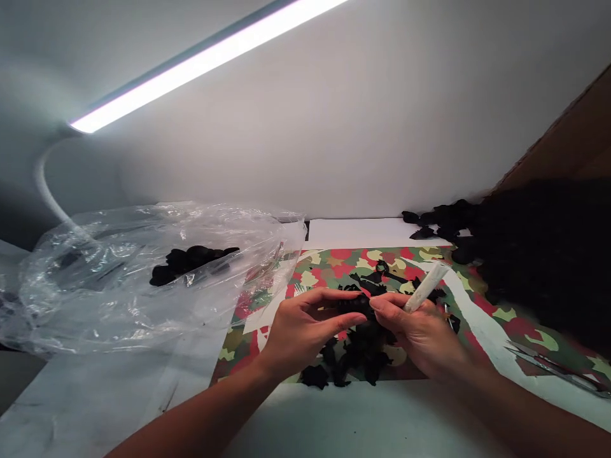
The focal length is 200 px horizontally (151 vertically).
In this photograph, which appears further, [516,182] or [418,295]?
[516,182]

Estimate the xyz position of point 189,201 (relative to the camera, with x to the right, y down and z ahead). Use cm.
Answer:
(-27.9, -9.0, 50.7)

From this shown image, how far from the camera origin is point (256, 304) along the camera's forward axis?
1.211 feet

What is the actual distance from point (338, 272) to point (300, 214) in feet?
0.577

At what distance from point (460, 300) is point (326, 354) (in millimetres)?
258

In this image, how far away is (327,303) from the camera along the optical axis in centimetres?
26.1

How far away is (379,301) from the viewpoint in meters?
0.226

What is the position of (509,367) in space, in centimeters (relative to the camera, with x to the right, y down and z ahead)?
(27.9, 25.2, 25.6)

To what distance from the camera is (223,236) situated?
413mm

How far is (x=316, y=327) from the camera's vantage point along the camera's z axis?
0.215 metres

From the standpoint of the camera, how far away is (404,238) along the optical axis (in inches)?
18.64

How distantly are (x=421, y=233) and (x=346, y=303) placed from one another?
344 mm

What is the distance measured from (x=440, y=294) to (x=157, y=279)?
0.538m

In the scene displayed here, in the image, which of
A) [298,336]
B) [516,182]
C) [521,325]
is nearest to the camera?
[298,336]

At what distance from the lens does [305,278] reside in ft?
1.326

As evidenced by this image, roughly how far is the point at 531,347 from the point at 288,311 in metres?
0.369

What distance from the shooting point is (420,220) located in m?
0.505

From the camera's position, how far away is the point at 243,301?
1.230ft

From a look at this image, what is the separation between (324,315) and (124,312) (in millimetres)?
289

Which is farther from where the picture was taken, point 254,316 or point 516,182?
point 516,182

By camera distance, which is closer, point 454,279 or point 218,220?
point 454,279

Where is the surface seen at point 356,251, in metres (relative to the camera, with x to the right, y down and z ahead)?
(0.120, 0.069, 0.450)

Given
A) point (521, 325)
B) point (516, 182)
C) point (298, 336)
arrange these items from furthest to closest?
point (516, 182) → point (521, 325) → point (298, 336)
